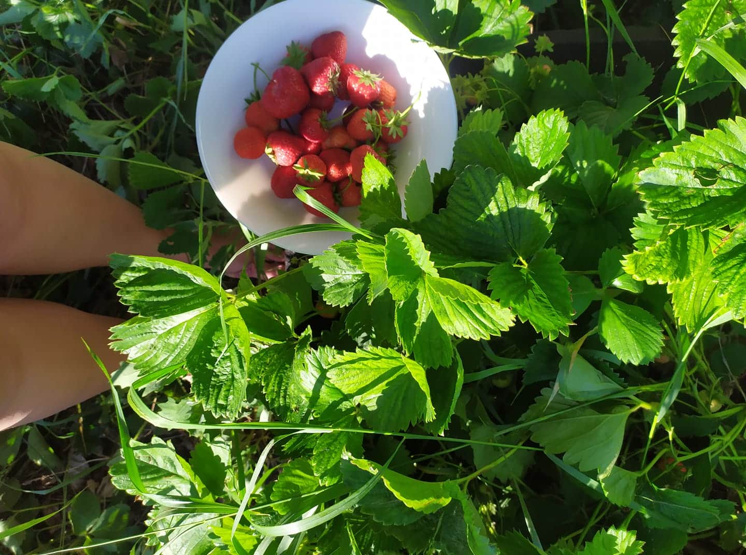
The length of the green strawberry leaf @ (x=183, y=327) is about 13.2cm.
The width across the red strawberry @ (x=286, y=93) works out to 3.8cm.
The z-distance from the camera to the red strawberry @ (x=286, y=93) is 59.2cm.
